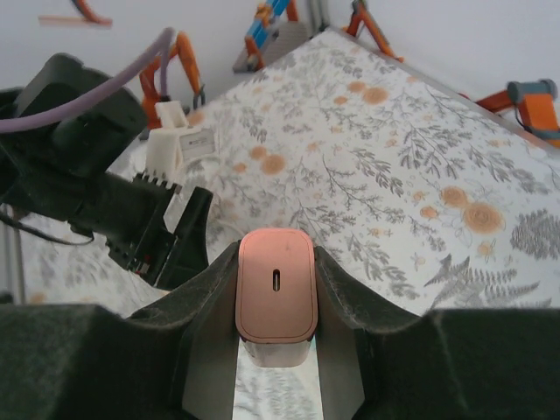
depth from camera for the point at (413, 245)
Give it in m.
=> About 0.407 m.
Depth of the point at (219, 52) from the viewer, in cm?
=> About 69.5 cm.
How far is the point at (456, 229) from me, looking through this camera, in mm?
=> About 404 mm.
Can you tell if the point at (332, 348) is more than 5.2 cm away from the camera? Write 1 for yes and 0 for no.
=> 1
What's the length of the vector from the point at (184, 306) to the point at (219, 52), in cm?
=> About 71.0 cm.
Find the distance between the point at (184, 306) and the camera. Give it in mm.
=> About 81 mm.
